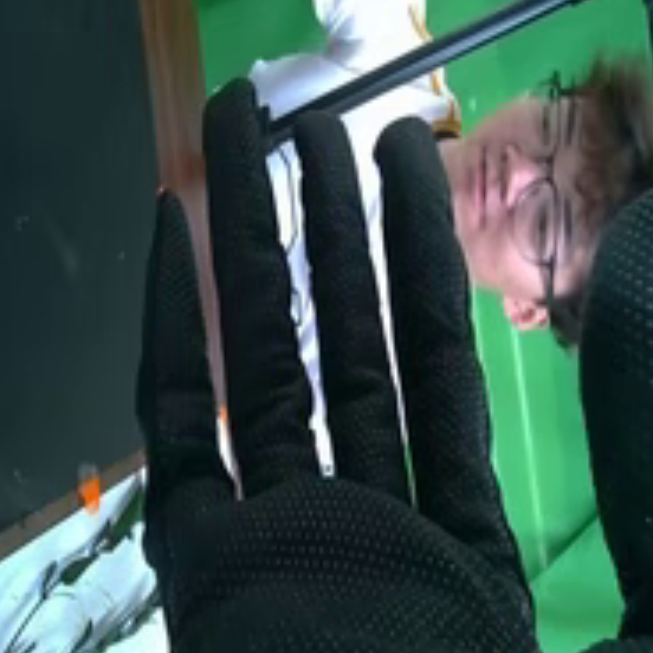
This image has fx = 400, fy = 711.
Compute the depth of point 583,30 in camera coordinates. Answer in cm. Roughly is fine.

It's 104cm away.

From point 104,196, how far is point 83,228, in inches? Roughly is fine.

Close to 1in.

